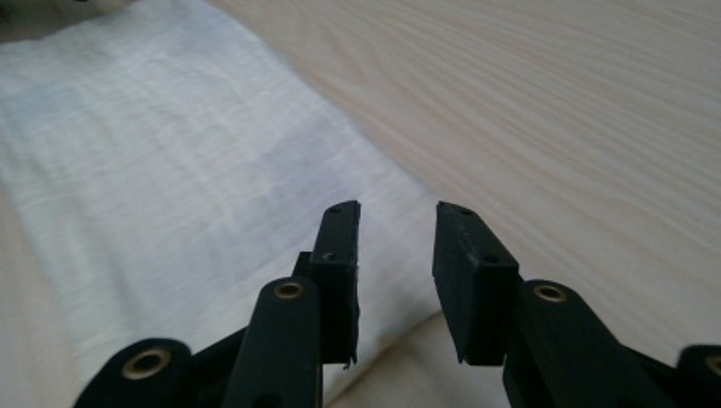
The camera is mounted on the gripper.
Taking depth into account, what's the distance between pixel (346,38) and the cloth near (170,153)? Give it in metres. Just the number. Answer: 0.128
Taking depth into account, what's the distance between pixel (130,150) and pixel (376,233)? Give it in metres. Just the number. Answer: 0.136
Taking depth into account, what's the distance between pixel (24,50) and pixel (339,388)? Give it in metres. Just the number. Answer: 0.302
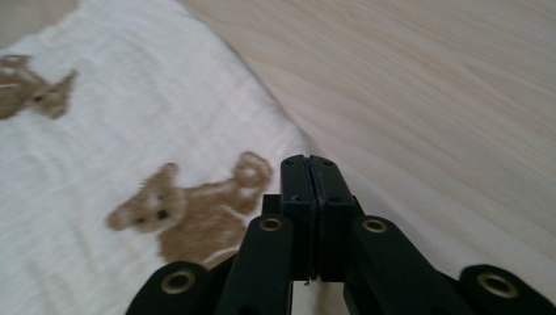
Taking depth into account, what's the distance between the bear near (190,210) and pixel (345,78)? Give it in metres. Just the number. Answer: 0.112
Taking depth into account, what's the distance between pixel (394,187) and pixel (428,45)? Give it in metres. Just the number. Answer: 0.095
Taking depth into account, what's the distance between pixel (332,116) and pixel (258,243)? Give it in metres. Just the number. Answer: 0.106
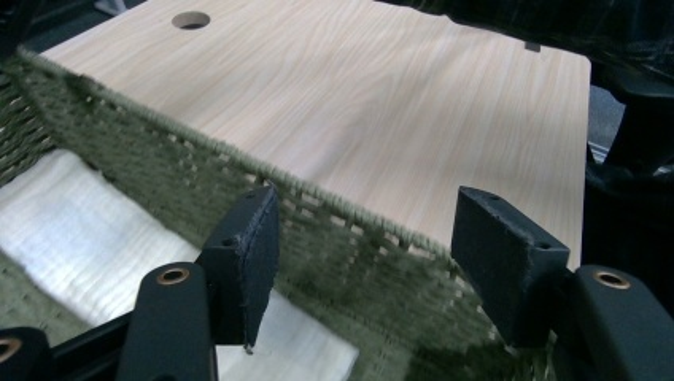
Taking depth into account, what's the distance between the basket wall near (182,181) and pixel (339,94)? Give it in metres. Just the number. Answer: 0.230
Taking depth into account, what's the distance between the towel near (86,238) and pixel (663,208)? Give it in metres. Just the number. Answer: 0.608
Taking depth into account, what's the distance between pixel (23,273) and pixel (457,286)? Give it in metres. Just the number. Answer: 0.297
